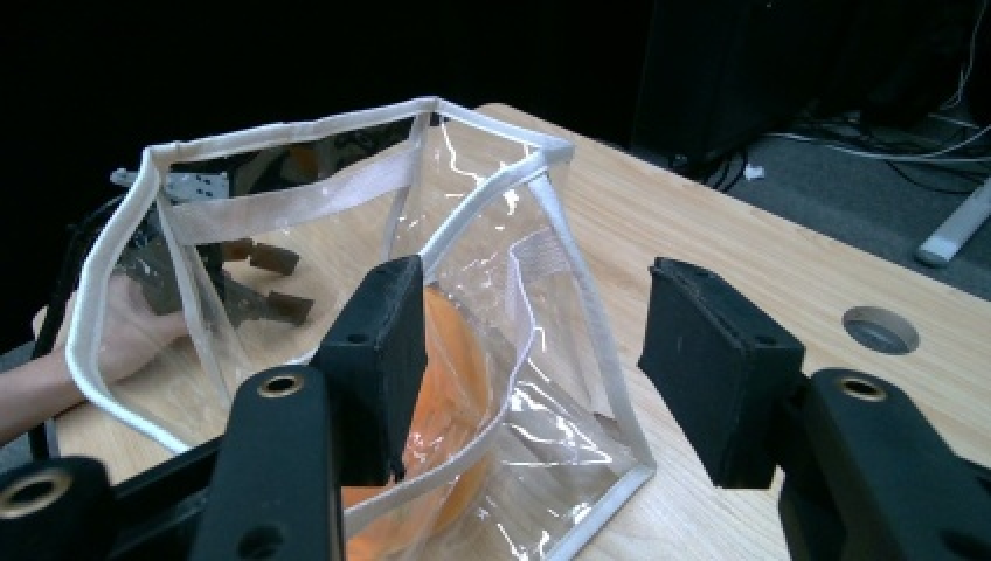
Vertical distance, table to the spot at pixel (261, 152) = 0.182 m.
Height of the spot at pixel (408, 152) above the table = 0.137 m.
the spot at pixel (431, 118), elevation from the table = 0.154 m.
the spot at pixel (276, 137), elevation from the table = 0.187 m.
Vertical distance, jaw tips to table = 0.233 m.
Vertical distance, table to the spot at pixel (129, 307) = 0.063 m.
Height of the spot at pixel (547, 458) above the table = 0.000 m.
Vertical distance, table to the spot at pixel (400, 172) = 0.127 m.
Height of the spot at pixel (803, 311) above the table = 0.000 m.
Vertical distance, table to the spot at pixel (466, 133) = 0.143 m.
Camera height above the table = 0.314 m.
